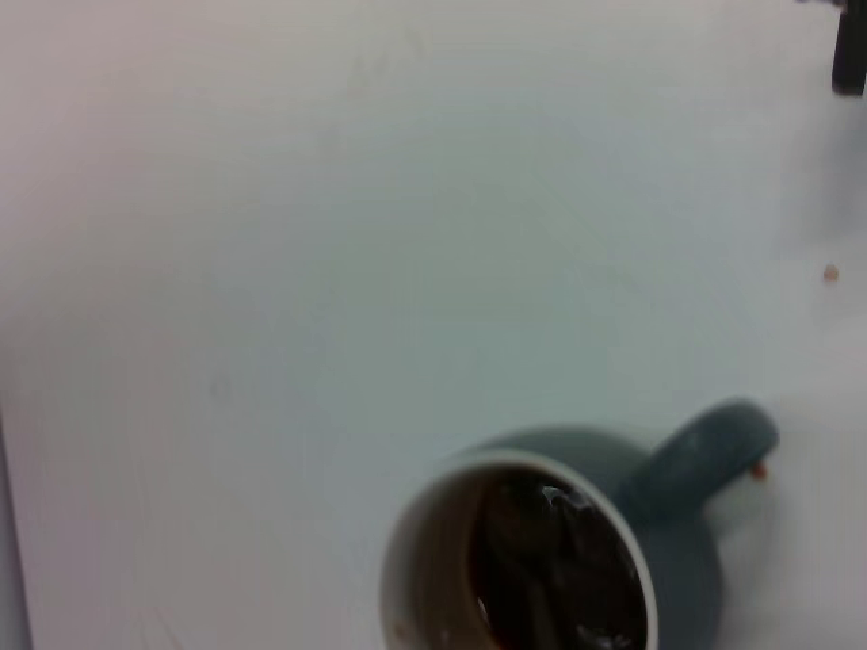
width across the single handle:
2 centimetres
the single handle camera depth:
22 centimetres
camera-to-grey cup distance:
29 centimetres
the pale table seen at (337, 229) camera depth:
35 centimetres
